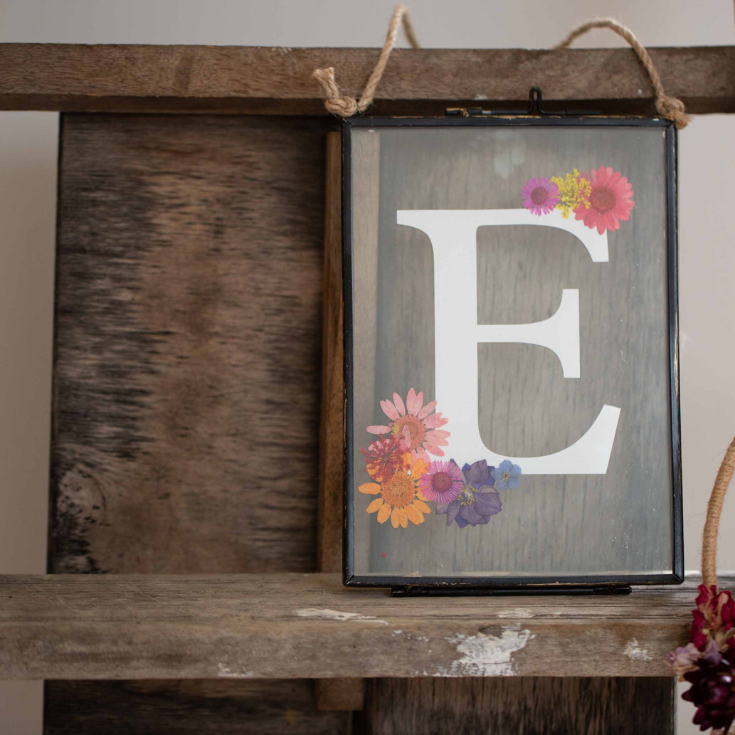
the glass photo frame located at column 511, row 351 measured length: 25 cm
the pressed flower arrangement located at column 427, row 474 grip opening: 8 cm
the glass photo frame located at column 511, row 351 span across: 18 cm
